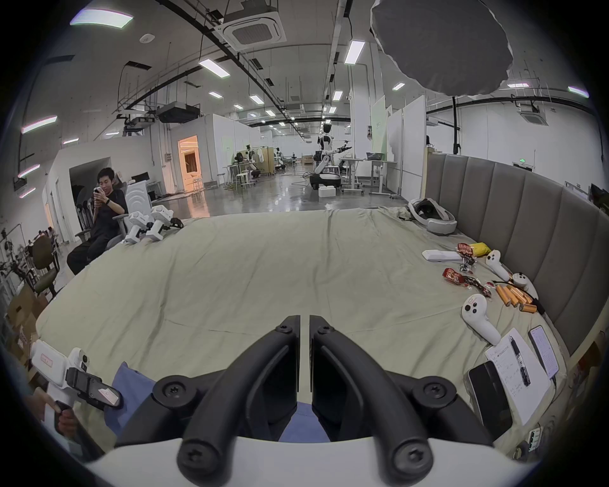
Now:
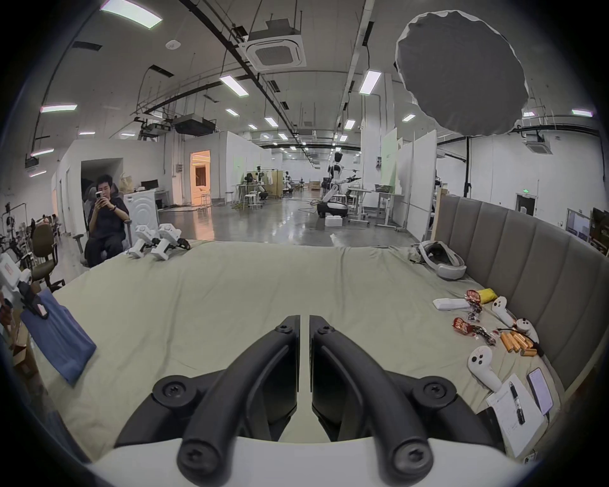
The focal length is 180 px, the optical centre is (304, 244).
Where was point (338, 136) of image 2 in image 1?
[327, 108]
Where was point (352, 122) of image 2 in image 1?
[340, 93]
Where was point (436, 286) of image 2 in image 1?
[426, 240]
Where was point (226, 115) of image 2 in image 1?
[210, 98]
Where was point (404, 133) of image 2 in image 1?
[394, 101]
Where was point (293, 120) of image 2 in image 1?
[279, 95]
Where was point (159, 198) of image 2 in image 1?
[151, 189]
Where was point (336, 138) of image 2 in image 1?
[325, 110]
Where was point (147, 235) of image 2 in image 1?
[142, 220]
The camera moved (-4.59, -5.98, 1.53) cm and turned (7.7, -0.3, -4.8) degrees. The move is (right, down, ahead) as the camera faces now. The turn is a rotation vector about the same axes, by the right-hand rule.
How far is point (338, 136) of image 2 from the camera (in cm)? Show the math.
Match in image 1: (327, 108)
Lens distortion: too large to triangulate
Estimated depth ≈ 634.2 cm
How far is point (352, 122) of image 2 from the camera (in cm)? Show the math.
Match in image 1: (340, 93)
Lens distortion: too large to triangulate
Estimated depth ≈ 567.0 cm
